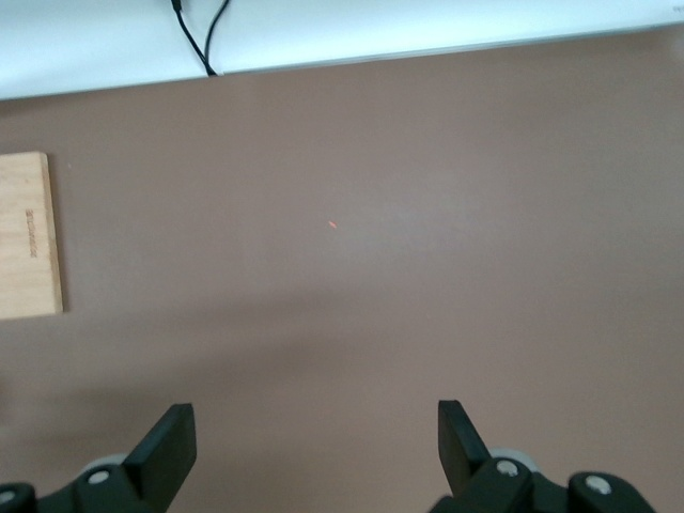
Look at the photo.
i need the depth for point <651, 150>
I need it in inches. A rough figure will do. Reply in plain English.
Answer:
Point <651, 150> has a depth from the camera of 24 in.
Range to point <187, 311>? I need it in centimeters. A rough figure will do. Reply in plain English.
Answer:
Point <187, 311> sits 61 cm from the camera.
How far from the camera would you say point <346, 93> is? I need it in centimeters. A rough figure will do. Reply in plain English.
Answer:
Seen from the camera, point <346, 93> lies at a depth of 61 cm.
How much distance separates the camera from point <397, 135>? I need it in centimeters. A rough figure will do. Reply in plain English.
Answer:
From the lens, point <397, 135> is about 61 cm away.
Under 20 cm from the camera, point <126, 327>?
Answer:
Nope
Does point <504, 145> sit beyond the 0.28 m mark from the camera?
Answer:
Yep
